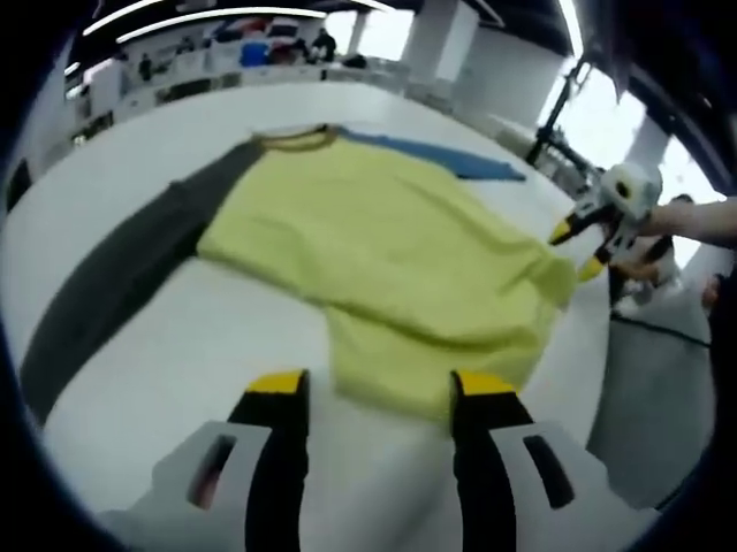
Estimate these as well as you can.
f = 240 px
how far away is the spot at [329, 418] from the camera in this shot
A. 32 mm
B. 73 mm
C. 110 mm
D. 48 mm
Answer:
C.
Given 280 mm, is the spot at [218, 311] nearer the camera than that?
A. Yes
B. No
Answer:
A.
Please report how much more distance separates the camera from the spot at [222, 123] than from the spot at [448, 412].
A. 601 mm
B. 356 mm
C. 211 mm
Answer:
C.
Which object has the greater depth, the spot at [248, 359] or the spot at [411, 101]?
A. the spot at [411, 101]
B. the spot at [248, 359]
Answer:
A.
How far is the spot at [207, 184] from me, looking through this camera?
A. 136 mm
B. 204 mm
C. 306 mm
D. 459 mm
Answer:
B.
